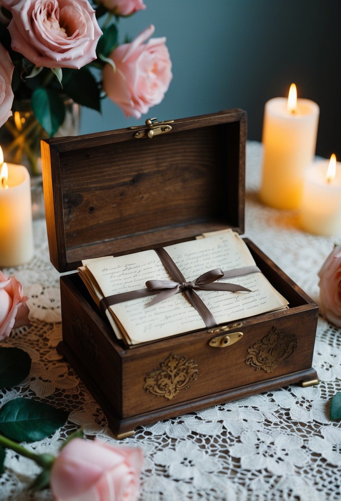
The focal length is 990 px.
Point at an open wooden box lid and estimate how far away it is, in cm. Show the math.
Position in the image: (143, 186)
Opposite edges: (46, 213), (244, 159)
Size in the image = sqrt((244 - 46)^2 + (213 - 159)^2) = 205 px
Real size ≈ 22.3 cm
Depth = focal length * real size / size in the image = 990 * 22.3 / 205 = 107.7 cm
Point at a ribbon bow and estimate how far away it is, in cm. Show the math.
Position in the image: (194, 286)
Opposite edges: (148, 289), (249, 289)
Size in the image = 249 - 148 = 101 px
Real size ≈ 10.1 cm
Depth = focal length * real size / size in the image = 990 * 10.1 / 101 = 99.0 cm
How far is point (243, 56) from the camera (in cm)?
155.6
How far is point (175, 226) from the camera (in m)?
1.117
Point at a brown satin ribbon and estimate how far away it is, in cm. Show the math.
Position in the image: (182, 286)
Opposite edges: (101, 300), (260, 270)
Size in the image = sqrt((260 - 101)^2 + (300 - 270)^2) = 162 px
Real size ≈ 16.2 cm
Depth = focal length * real size / size in the image = 990 * 16.2 / 162 = 99.0 cm
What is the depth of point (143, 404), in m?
0.934
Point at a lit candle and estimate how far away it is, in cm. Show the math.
Position in the image: (287, 148)
Opposite edges: (279, 208), (294, 85)
Size in the image = sqrt((294 - 279)^2 + (208 - 85)^2) = 124 px
Real size ≈ 15.8 cm
Depth = focal length * real size / size in the image = 990 * 15.8 / 124 = 126.1 cm
